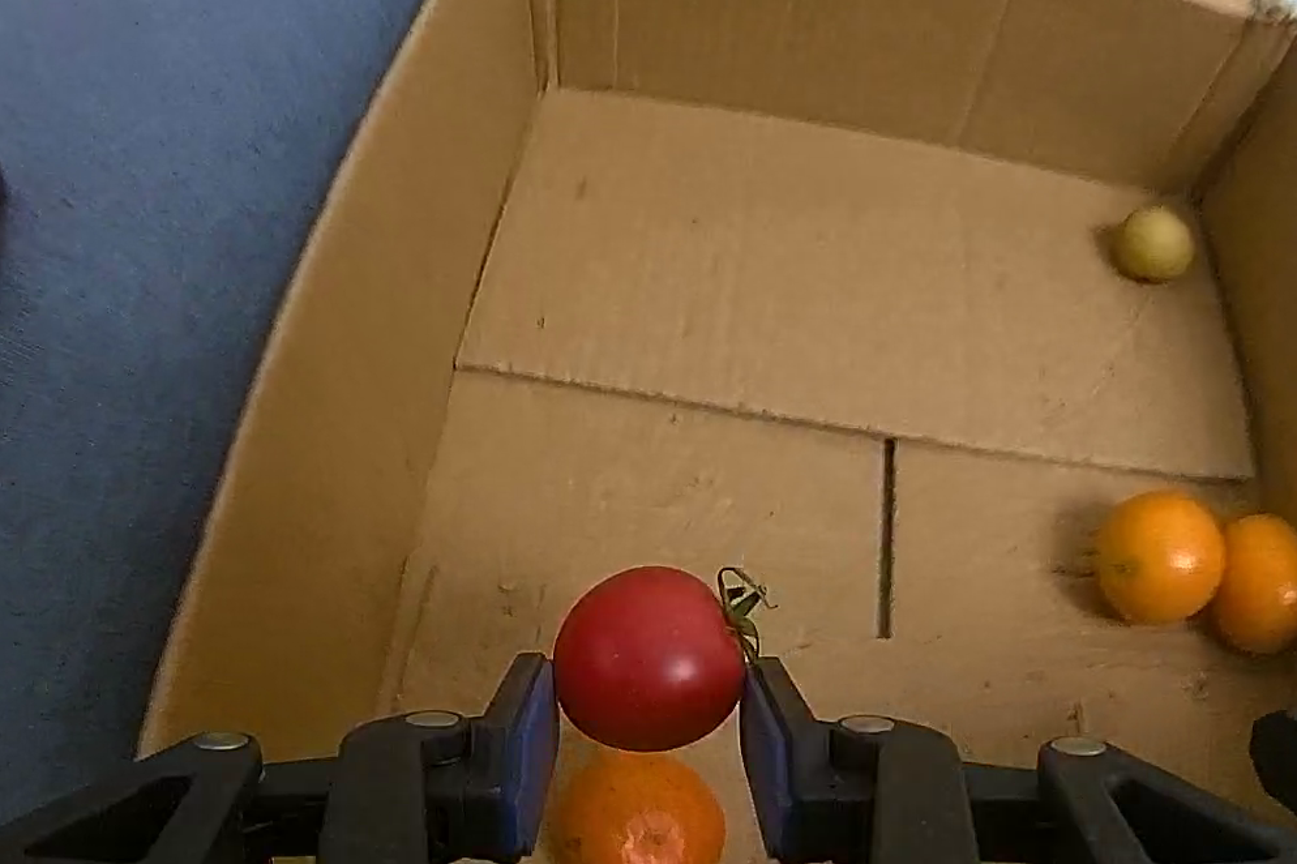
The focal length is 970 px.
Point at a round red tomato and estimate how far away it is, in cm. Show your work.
Location: (649, 658)
Edges: (605, 581), (684, 744)
Size in the image = √((684 − 605)² + (744 − 581)²) = 181 px
Real size ≈ 2.7 cm
Depth = focal length × real size / size in the image = 970 × 2.7 / 181 = 14.5 cm
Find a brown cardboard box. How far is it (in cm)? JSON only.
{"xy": [706, 246], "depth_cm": 31.9}
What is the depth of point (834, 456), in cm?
28.8
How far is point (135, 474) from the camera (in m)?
0.171
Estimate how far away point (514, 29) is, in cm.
29.9
